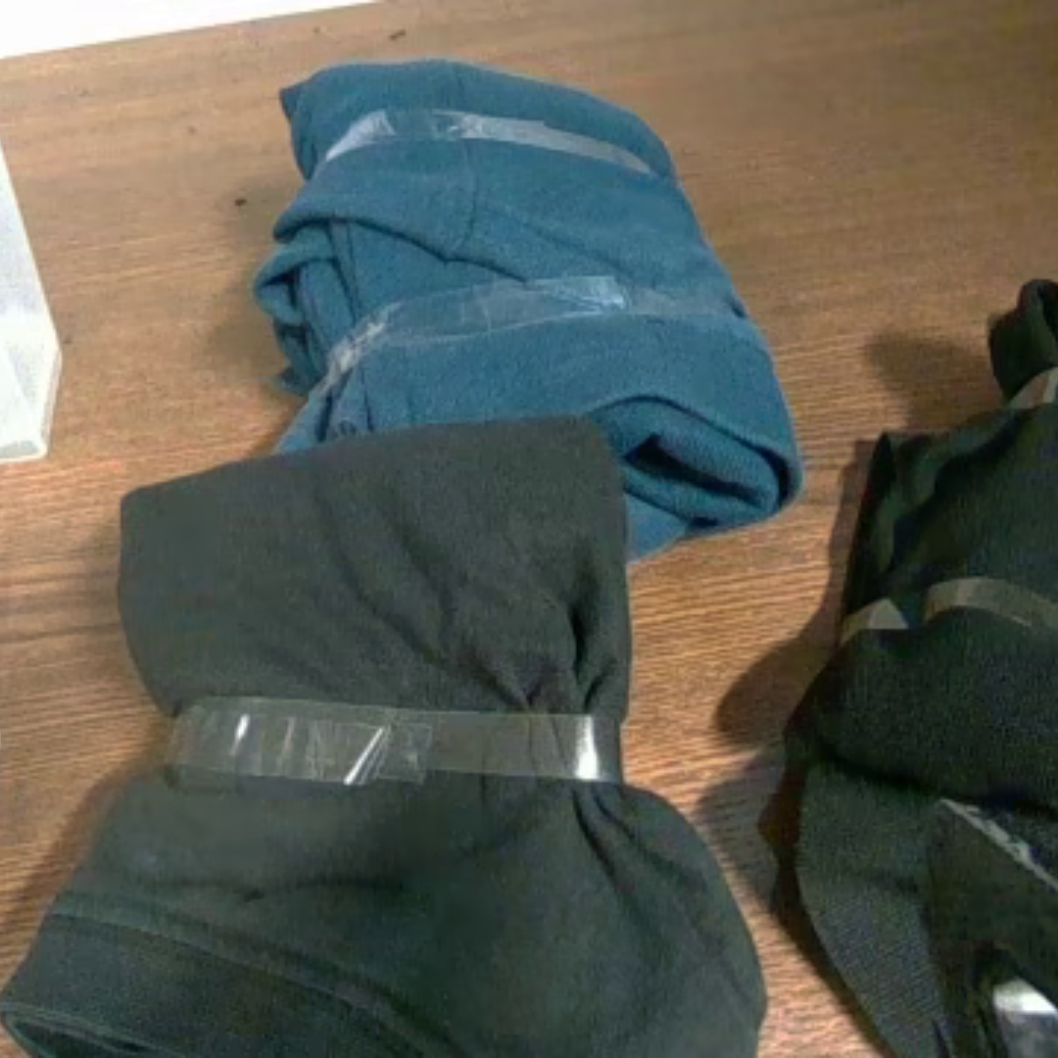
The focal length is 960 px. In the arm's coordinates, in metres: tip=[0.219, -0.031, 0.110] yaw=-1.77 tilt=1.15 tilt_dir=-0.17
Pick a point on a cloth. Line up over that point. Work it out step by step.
Cloth: pixel (456, 216)
Spot straight below the gripper: below the image
Offset right in the image ≈ 0.013 m
Offset up in the image ≈ 0.210 m
Image right, in the arm's axes = (cos(yaw), sin(yaw)) = (cos(-1.77), sin(-1.77)) = (-0.198, -0.980)
Image up, in the arm's axes = (-sin(yaw), cos(yaw)) = (0.980, -0.198)
Move = offset right × image right + offset up × image up = 0.013 × (-0.198, -0.980) + 0.210 × (0.980, -0.198) = (0.203, -0.054) m
Goal = tip + move = (0.219, -0.031) + (0.203, -0.054) = (0.422, -0.085) m
Distance to move = √(0.203² + (-0.054)²) = 0.210 m
Lined up already (within 0.02 m)? 0.210 ≥ 0.02, so no
